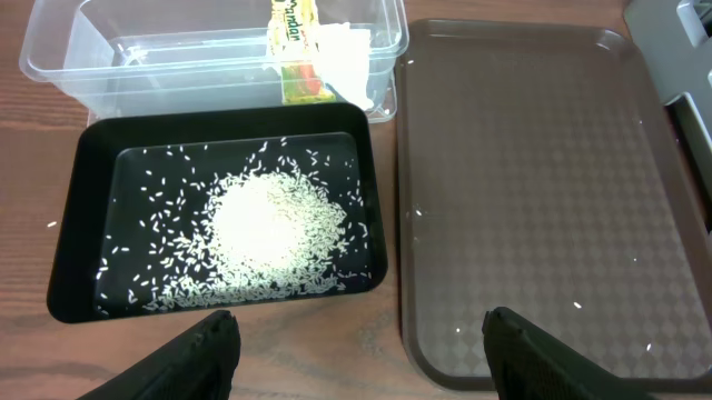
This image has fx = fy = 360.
Seen from the wrist camera, the black tray at (67,302) is offset from the fingertips by 0.236 meters to the left.
Your fingertips get to the wrapper at (292,20) if you move the hand 0.067 meters to the left, 0.076 meters up and 0.328 meters forward.
To bring the tool in line with the brown tray at (534,156), nudge it right.
Of the tub at (67,56) and the rice at (267,231), the one with less distance to the fingertips is the rice.
For the tool tip to get to the tissue at (347,55), move it 0.010 meters to the left, 0.049 meters up and 0.259 meters forward.
For the fingertips to be even with the brown tray at (534,156), the arm must advance 0.293 meters.
